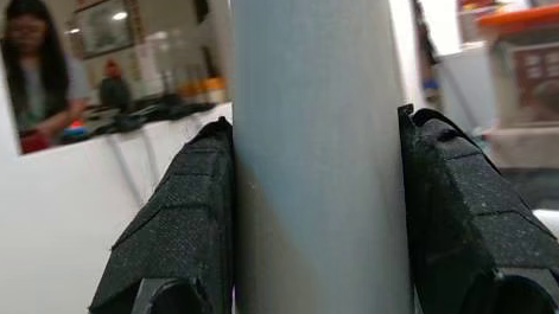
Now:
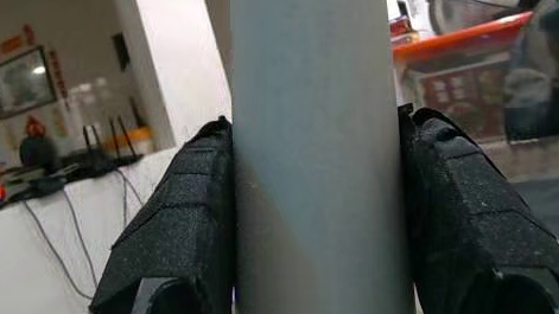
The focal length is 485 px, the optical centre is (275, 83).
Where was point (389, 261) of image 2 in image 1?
on the gripper
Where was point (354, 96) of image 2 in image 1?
moved
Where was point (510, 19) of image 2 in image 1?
out of view
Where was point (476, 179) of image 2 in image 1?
on the gripper
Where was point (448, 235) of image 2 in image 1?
on the gripper
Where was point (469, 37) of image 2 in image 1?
out of view
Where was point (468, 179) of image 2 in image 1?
on the gripper
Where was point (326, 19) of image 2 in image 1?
moved
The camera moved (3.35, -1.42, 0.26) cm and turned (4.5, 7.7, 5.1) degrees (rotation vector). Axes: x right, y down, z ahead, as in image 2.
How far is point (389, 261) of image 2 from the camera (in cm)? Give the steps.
Same point in image 1: it moves with the camera, so can't triangulate
Estimated depth ~ 8.0 cm
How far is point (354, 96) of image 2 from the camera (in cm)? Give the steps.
Same point in image 1: it moved, so can't triangulate
Estimated depth ~ 8.2 cm
